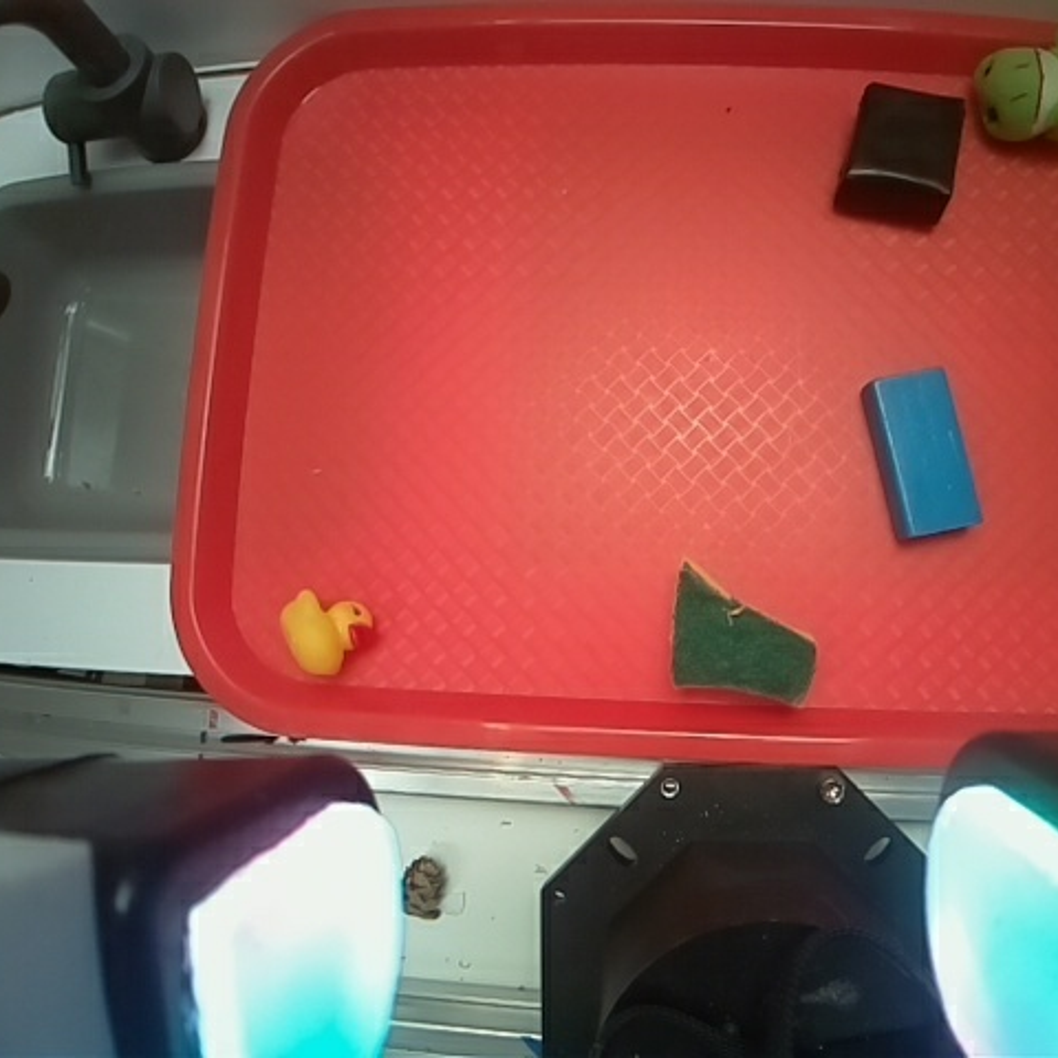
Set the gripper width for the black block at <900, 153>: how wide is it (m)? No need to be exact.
0.04 m.
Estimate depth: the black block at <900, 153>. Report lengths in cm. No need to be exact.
29 cm.
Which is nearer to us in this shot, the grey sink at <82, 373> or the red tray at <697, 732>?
The red tray.
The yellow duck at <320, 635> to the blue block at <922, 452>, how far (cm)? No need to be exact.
24 cm.
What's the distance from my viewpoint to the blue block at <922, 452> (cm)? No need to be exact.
28 cm.
